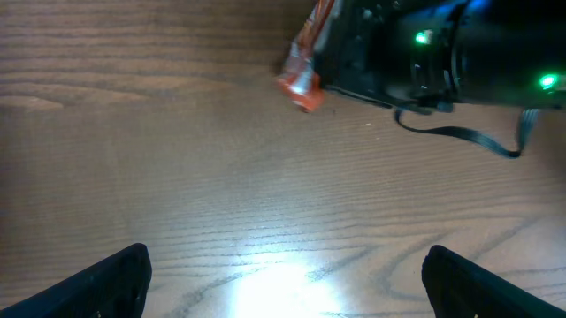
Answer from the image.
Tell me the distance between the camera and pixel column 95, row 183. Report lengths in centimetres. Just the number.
26.6
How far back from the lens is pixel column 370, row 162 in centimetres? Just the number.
29.8
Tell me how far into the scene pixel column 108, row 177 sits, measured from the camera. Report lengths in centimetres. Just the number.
26.7
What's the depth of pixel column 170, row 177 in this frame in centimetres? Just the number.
27.4
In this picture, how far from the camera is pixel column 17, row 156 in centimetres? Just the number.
25.8
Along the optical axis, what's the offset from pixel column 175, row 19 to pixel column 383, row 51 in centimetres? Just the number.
-10.0
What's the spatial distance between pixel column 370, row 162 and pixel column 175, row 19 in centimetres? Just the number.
23.8
